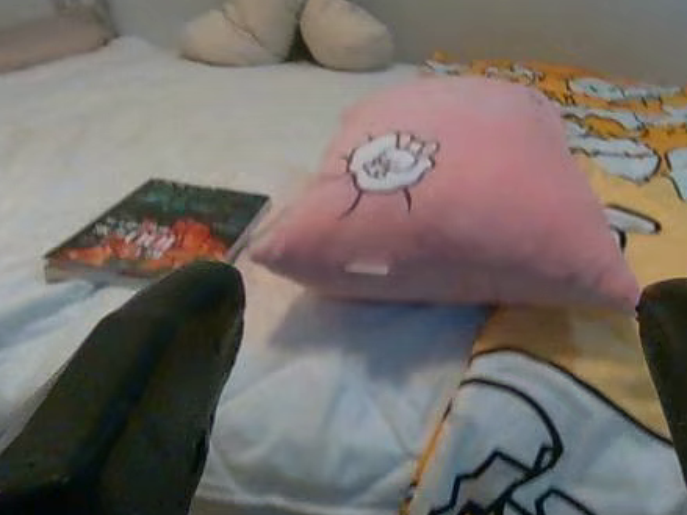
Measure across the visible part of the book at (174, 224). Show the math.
Actual span ≈ 22.3 cm
Opposite edges: (44, 259), (268, 200)
Span in the image = √((268 − 44)² + (259 − 200)²) = 232 px
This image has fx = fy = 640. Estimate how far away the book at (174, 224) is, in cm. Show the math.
Distance = focal length × actual span ÷ span in the image = 640 × 22.3 ÷ 232 = 61.5 cm
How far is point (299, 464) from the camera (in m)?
0.43
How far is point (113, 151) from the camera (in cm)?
82.3
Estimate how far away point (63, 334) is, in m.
0.48
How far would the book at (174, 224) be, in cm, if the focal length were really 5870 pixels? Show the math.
Distance = focal length × actual span ÷ span in the image = 5870 × 22.3 ÷ 232 = 564.2 cm
